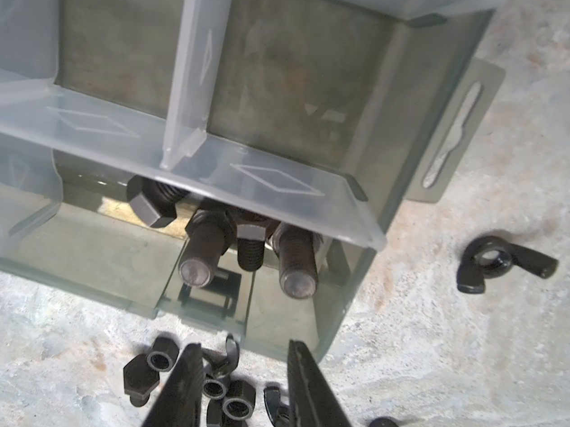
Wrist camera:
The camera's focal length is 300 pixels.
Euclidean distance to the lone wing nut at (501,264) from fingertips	13.6 centimeters
